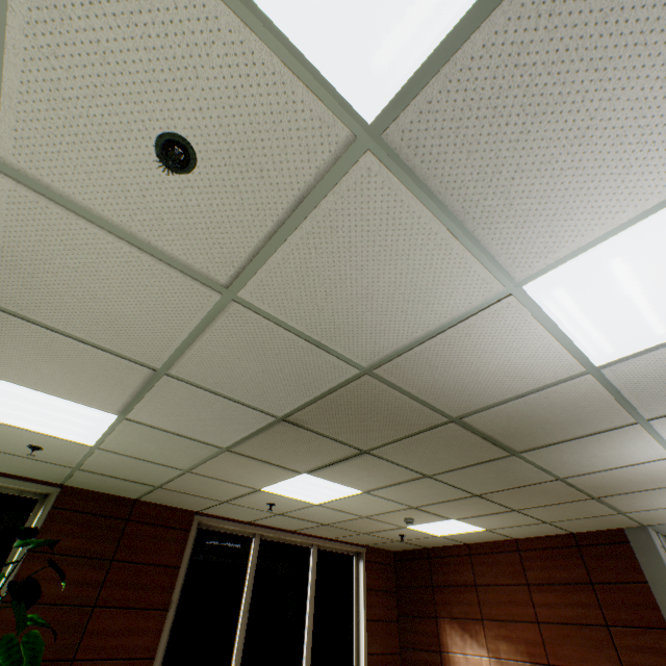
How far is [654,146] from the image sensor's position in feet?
3.65

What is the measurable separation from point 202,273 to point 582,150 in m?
1.59

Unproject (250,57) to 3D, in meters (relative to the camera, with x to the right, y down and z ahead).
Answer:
(-0.24, -0.81, 0.98)

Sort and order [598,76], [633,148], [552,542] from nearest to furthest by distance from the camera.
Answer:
[598,76], [633,148], [552,542]

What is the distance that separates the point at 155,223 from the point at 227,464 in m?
3.07

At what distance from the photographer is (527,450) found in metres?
3.12

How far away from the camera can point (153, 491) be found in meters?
4.78

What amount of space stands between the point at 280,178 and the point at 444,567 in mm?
8359

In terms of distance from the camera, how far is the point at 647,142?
1104 millimetres

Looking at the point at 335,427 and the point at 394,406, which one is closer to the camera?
the point at 394,406

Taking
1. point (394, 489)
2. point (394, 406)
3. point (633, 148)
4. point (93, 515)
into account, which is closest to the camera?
point (633, 148)

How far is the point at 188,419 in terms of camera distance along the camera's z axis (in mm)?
2895

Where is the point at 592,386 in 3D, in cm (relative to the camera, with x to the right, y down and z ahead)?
(174, 36, 223)

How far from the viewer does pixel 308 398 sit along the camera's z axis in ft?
8.24

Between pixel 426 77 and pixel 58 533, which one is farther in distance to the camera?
pixel 58 533

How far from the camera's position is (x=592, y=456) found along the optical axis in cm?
313

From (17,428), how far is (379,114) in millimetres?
4153

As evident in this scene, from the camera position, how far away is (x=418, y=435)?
2.94m

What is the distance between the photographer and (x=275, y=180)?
4.12 feet

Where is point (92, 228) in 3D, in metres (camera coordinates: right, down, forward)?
(-1.05, -0.46, 1.45)

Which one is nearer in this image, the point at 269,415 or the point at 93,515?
the point at 269,415

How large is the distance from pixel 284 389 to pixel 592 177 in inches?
80.0

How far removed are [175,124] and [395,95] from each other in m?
0.73
